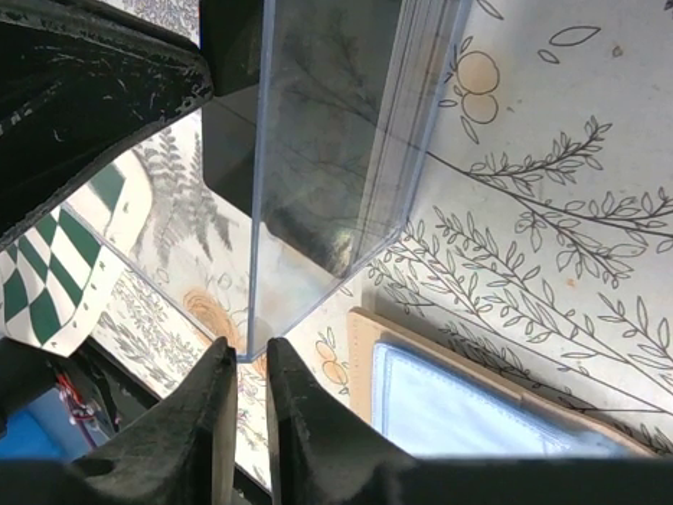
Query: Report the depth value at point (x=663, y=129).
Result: 12.4 cm.
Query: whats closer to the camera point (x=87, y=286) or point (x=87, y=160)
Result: Point (x=87, y=160).
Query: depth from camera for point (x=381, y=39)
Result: 12.0 cm.
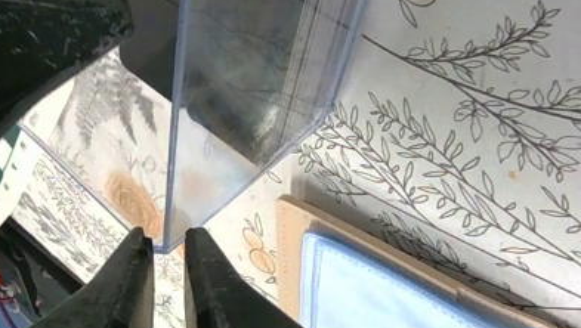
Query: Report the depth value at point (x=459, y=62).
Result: 14.7 cm.
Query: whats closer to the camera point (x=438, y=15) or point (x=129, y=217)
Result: Point (x=438, y=15).
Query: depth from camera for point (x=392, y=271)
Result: 18.3 cm.
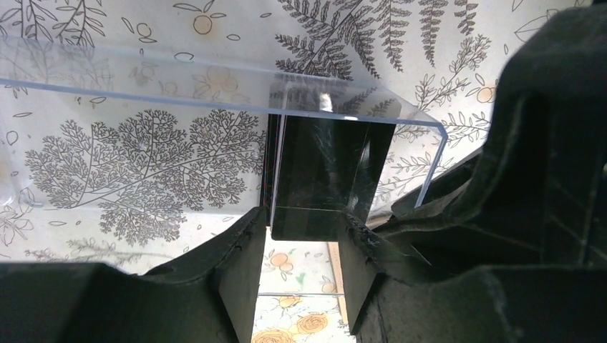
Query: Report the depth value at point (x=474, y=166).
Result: 10.7 cm.
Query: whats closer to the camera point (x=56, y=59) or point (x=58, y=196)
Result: Point (x=56, y=59).
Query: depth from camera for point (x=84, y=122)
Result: 15.5 cm.
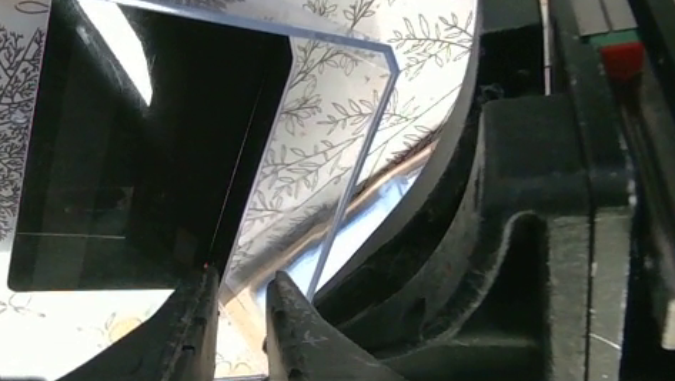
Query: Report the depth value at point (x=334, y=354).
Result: 9.1 cm.
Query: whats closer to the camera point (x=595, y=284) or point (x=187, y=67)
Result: Point (x=595, y=284).
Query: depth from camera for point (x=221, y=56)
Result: 17.6 cm.
